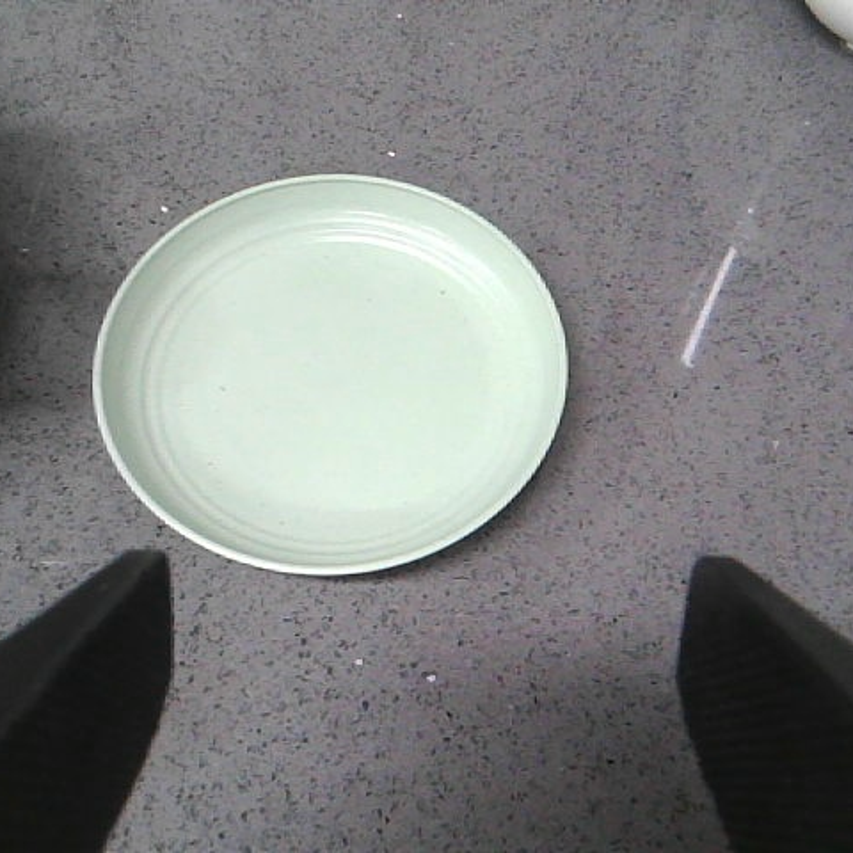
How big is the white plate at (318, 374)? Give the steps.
Real size ≈ 19.5 cm
Opposite edges: (95, 374), (566, 374)
Size in the image = 566 - 95 = 471 px
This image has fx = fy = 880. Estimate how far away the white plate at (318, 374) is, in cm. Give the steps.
Depth = focal length * real size / size in the image = 880 * 19.5 / 471 = 36.4 cm
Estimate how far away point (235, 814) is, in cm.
31.2
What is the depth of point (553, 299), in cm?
42.9
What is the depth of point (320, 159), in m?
0.468
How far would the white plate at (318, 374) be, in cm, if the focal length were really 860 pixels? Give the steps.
Depth = focal length * real size / size in the image = 860 * 19.5 / 471 = 35.6 cm
